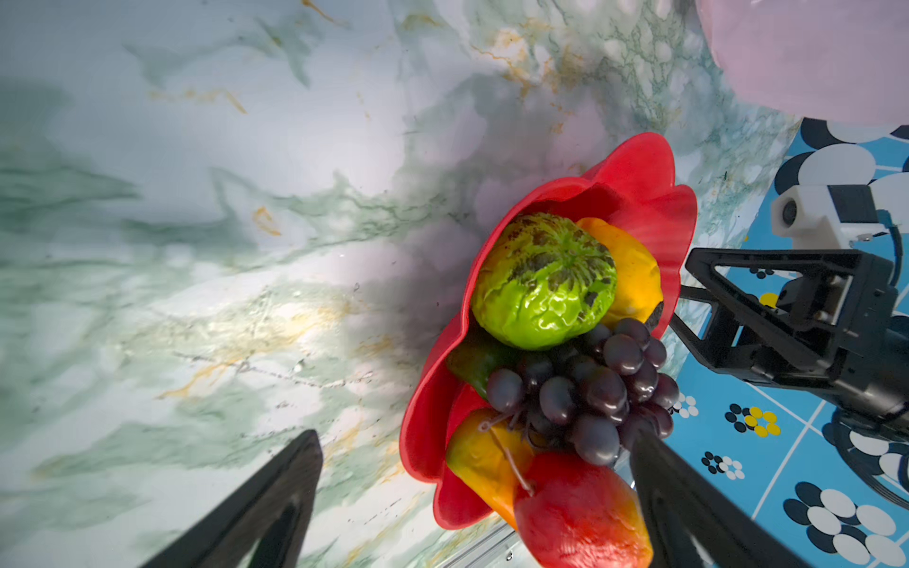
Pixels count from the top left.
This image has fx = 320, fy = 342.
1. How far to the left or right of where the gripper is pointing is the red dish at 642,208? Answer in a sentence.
For the fingers to line up with the red dish at 642,208, the hand should shift 11.8 centimetres right.
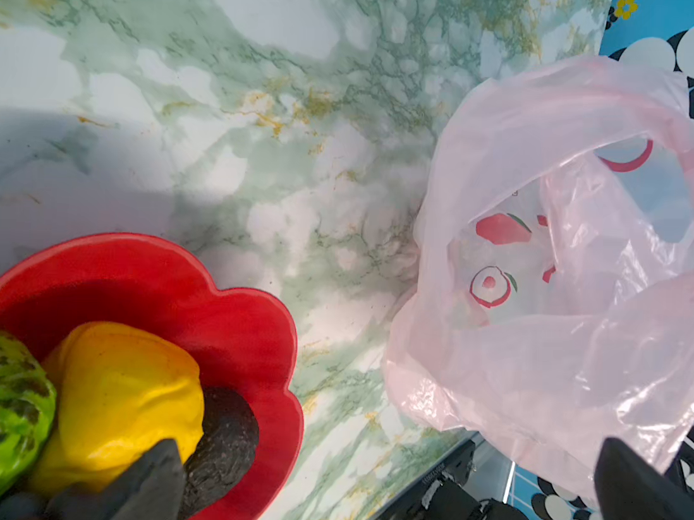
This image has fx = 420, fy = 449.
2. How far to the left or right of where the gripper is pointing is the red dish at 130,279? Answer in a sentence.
For the fingers to line up with the red dish at 130,279, the hand should shift 12.1 centimetres left.
